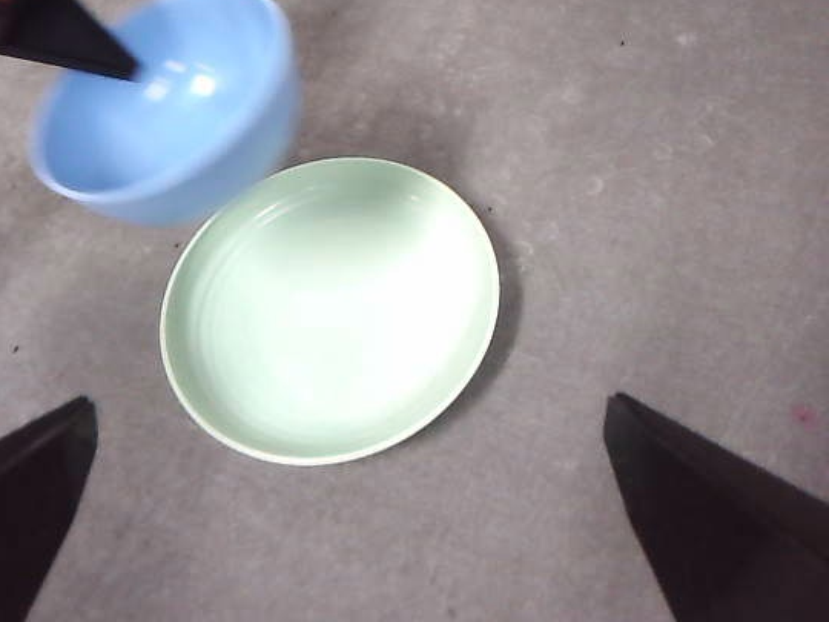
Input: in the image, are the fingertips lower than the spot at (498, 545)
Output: No.
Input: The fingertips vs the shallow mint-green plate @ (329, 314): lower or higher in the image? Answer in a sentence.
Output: The fingertips are lower in the image.
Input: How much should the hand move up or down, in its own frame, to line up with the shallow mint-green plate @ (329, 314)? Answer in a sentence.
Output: Move 4.4 in down.
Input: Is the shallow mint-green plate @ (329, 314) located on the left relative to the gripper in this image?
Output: Yes.
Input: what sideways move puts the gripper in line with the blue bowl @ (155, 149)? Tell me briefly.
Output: Around 4.1 in to the left.
